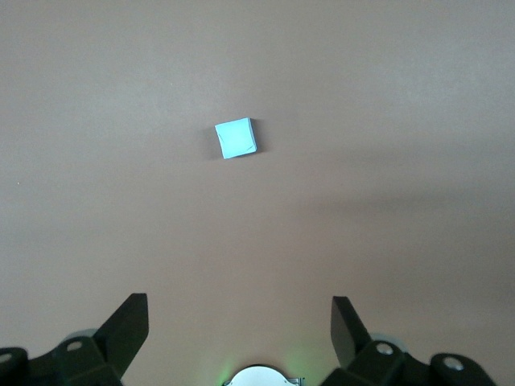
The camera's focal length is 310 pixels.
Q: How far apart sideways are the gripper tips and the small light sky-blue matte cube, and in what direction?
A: Left by 33 millimetres
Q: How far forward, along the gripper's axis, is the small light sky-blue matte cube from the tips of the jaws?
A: Approx. 394 millimetres
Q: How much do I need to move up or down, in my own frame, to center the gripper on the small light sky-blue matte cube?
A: Up by 136 millimetres
